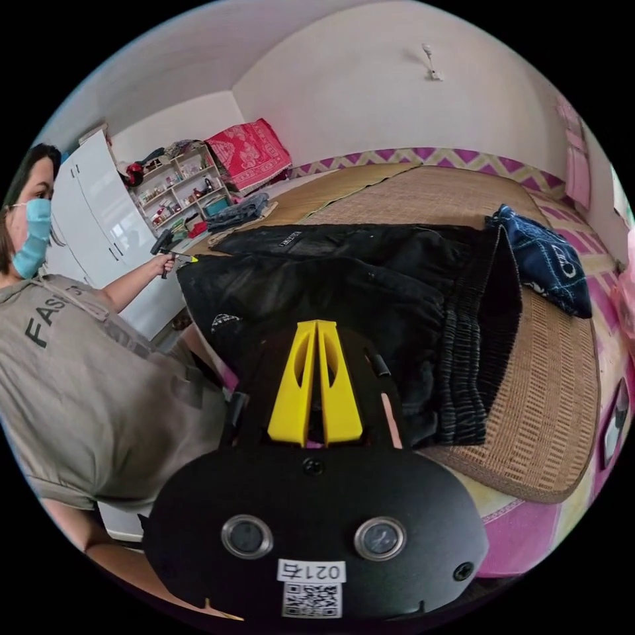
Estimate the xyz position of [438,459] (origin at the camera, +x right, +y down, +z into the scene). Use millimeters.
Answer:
(210, 243, 238)

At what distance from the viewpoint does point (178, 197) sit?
2703 millimetres

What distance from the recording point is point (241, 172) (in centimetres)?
275.0

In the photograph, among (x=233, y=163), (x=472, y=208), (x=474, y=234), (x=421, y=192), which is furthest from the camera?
(x=233, y=163)

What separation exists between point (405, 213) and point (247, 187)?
139.70 inches

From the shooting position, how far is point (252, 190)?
3.06 m

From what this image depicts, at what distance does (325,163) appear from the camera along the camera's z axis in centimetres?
271.5

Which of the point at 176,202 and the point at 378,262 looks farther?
the point at 176,202

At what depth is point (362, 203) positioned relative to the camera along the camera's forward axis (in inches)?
40.39

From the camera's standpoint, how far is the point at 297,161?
9.812 ft

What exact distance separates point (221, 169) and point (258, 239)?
3.41 meters

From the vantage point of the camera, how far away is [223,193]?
3172 millimetres

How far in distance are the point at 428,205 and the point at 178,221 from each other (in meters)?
4.45

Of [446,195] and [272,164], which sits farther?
[272,164]

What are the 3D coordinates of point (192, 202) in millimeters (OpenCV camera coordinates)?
(-2587, -2416, 2817)

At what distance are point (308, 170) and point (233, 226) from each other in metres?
2.87

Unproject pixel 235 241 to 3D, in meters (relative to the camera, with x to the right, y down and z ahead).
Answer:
(-0.560, -0.536, 1.105)

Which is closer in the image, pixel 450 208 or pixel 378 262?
pixel 378 262

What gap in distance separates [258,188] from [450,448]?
4433mm

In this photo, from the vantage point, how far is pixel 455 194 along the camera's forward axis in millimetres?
879

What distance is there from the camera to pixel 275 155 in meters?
2.86

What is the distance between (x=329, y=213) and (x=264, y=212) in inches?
26.27

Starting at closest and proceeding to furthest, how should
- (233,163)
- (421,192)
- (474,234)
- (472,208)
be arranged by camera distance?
(474,234)
(472,208)
(421,192)
(233,163)
